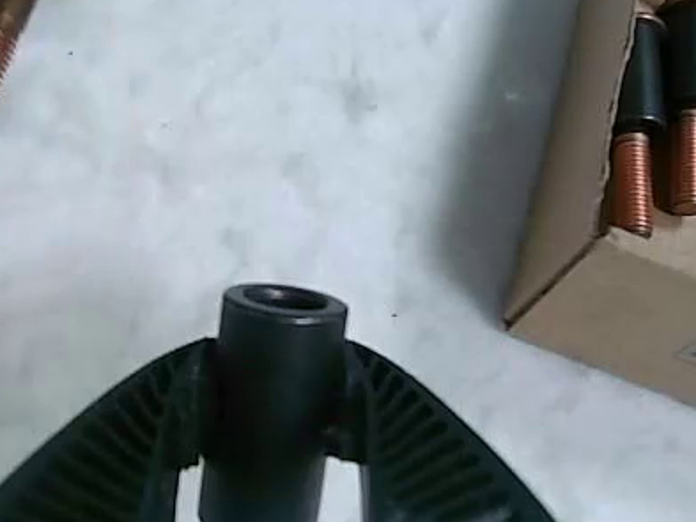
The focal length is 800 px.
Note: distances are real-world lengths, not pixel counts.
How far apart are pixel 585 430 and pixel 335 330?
9.1 centimetres

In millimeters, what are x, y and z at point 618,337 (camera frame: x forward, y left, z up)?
(174, -57, -16)

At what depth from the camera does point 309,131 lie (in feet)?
0.724

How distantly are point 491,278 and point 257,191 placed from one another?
2.52 inches

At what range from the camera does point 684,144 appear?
21.1 centimetres

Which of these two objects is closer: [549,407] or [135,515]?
[135,515]

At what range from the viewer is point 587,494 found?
0.596 feet

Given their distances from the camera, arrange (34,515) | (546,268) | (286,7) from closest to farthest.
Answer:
(34,515), (546,268), (286,7)

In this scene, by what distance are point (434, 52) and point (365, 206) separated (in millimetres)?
59

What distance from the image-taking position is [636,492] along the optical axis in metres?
0.182

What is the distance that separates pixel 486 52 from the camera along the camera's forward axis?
0.242 meters

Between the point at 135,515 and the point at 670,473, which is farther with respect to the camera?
the point at 670,473

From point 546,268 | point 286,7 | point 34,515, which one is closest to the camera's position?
point 34,515

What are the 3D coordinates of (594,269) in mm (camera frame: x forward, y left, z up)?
(156, -46, -2)

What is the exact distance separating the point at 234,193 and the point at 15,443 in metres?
0.081

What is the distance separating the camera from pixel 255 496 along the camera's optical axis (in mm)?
121

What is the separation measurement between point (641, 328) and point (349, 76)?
109 millimetres

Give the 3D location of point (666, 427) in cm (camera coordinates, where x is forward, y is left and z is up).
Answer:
(18.9, -7.2, -3.7)

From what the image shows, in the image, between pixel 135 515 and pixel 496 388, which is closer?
pixel 135 515

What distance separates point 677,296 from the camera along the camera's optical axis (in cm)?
15.3

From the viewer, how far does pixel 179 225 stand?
0.203 m

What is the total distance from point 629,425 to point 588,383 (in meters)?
0.012

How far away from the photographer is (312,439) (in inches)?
4.77
